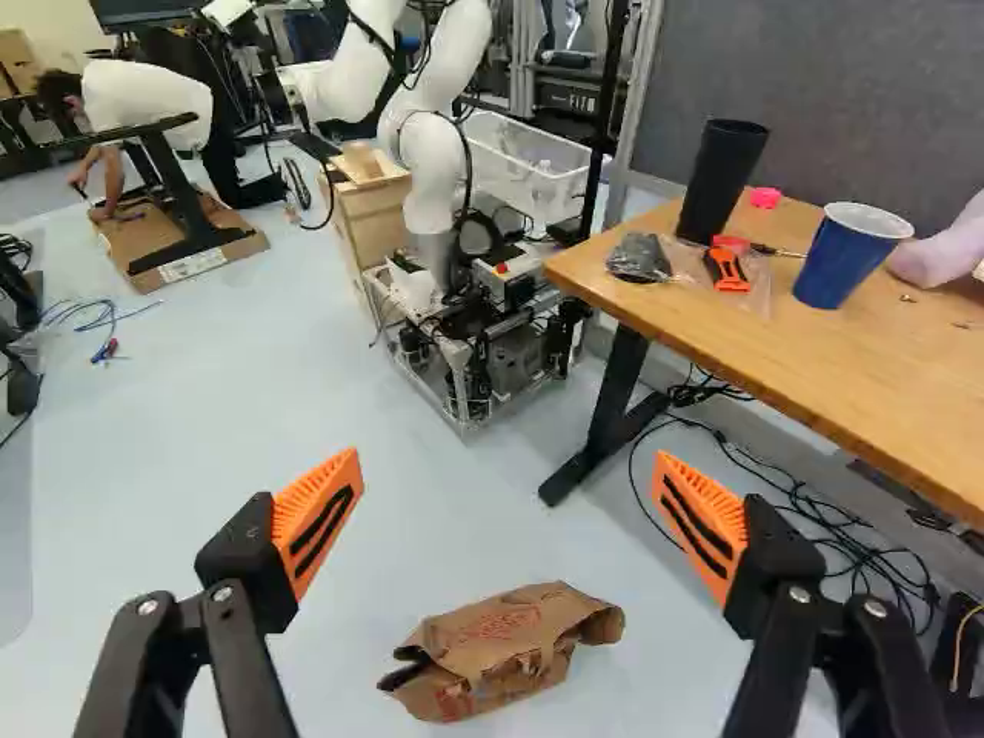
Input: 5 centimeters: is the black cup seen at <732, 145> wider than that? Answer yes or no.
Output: Yes
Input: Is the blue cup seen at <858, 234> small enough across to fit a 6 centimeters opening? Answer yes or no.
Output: No
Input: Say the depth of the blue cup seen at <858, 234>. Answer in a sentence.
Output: In camera coordinates, the blue cup seen at <858, 234> has a depth of 16.1 inches.
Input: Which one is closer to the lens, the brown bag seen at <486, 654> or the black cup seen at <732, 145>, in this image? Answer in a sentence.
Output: Comparing the brown bag seen at <486, 654> with the black cup seen at <732, 145>, the nearer to the camera is the black cup.
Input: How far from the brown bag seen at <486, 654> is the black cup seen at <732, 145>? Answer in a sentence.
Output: A straight line from the black cup seen at <732, 145> to the brown bag seen at <486, 654> would be 31.9 inches long.
